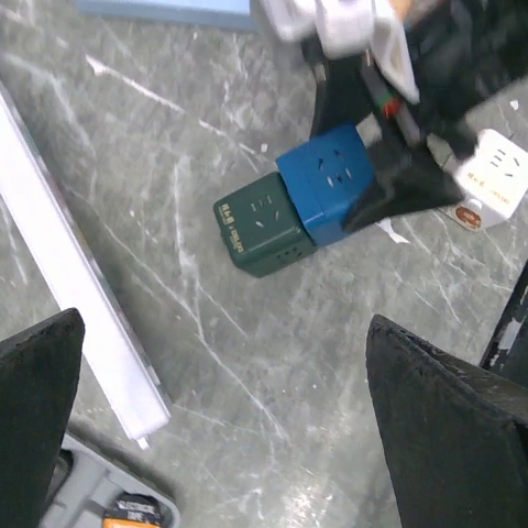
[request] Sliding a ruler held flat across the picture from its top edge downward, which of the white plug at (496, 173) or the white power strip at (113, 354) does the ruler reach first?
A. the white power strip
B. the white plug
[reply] B. the white plug
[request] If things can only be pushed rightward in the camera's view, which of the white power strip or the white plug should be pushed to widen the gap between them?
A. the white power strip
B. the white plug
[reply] B. the white plug
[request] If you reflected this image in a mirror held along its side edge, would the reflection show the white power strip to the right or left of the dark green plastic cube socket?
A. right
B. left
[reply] A. right
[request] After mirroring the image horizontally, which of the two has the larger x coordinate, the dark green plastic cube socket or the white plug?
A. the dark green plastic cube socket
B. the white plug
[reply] A. the dark green plastic cube socket
